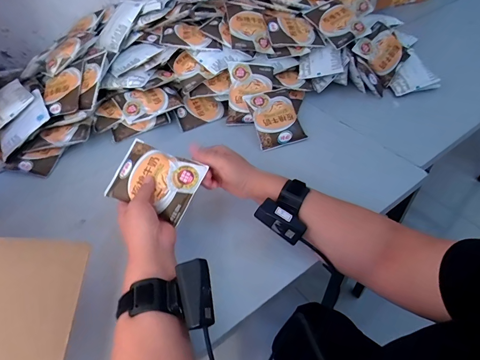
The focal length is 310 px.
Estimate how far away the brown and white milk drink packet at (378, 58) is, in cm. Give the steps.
Opposite edges: (358, 39), (393, 77)
True size ≈ 11.7 cm
Size in the image = sqrt((393 - 358)^2 + (77 - 39)^2) = 52 px
Depth = focal length * true size / size in the image = 310 * 11.7 / 52 = 69.8 cm
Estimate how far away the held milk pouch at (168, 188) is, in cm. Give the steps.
Opposite edges: (120, 164), (192, 197)
True size ≈ 11.8 cm
Size in the image = sqrt((192 - 120)^2 + (197 - 164)^2) = 79 px
Depth = focal length * true size / size in the image = 310 * 11.8 / 79 = 46.3 cm
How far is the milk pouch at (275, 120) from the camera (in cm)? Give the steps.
Opposite edges: (246, 103), (303, 93)
True size ≈ 12.1 cm
Size in the image = sqrt((303 - 246)^2 + (103 - 93)^2) = 58 px
Depth = focal length * true size / size in the image = 310 * 12.1 / 58 = 64.7 cm
